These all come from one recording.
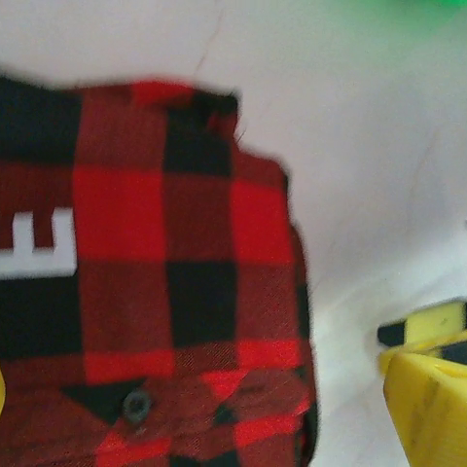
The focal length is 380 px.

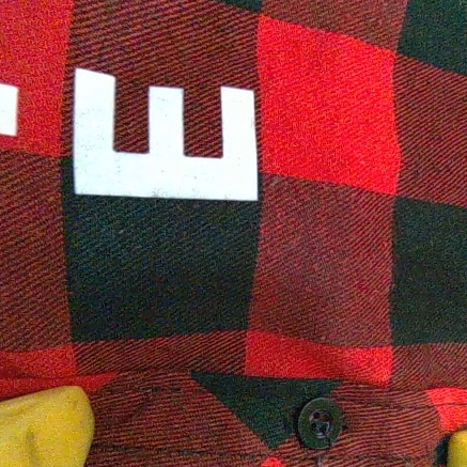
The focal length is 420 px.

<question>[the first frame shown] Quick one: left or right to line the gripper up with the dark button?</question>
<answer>Left</answer>
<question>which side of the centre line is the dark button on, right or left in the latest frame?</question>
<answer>Right</answer>
